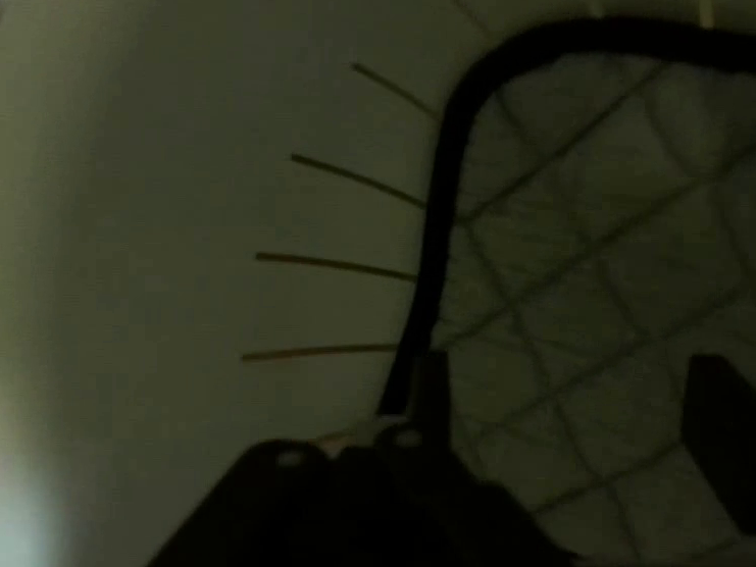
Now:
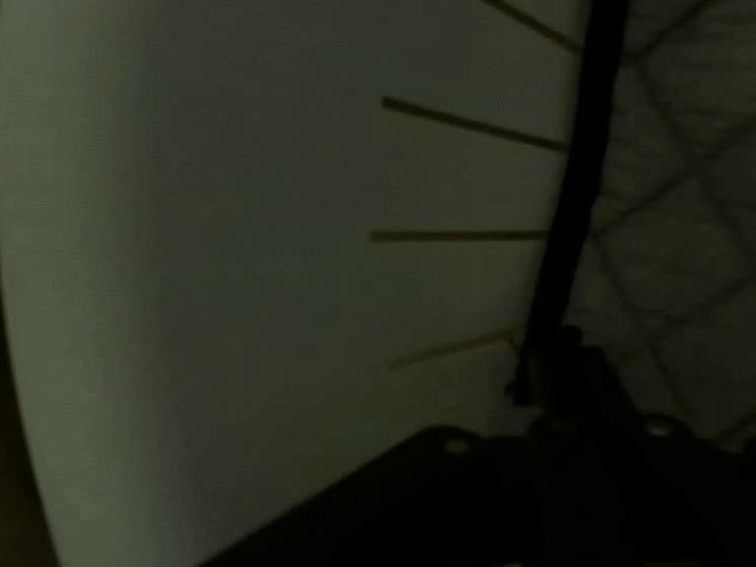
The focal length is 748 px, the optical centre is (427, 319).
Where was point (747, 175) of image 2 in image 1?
[545, 320]
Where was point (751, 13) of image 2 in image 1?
[546, 201]
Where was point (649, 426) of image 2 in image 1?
on the gripper
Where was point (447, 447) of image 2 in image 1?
on the gripper
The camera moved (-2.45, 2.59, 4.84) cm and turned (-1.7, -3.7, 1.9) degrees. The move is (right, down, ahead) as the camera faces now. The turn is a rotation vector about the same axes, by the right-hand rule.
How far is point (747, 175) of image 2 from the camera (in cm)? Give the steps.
Same point in image 1: (545, 320)
Lens distortion: small
With the camera's turn undone = (545, 320) rotated by (1.7, 3.7, -1.9) degrees = (595, 293)
Disparity in x = 595 - 747 = -152 px
Pixels from centre = 595 - 427 = 168 px
Depth = (focal length * move right - pixels from centre * move ahead) / disparity = (748 * (-2.45) - 168 * 4.84) / (-152) = (-1832.6 - 813.12) / (-152) = -2645.72 / (-152) = 17.4 cm
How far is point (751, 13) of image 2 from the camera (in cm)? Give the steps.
Same point in image 1: (546, 201)
Lens distortion: small
With the camera's turn undone = (546, 201) rotated by (1.7, 3.7, -1.9) degrees = (592, 172)
Disparity in x = 592 - 751 = -159 px
Pixels from centre = 592 - 427 = 165 px
Depth = (focal length * move right - pixels from centre * move ahead) / disparity = (748 * (-2.45) - 165 * 4.84) / (-159) = (-1832.6 - 798.6) / (-159) = -2631.2 / (-159) = 16.5 cm
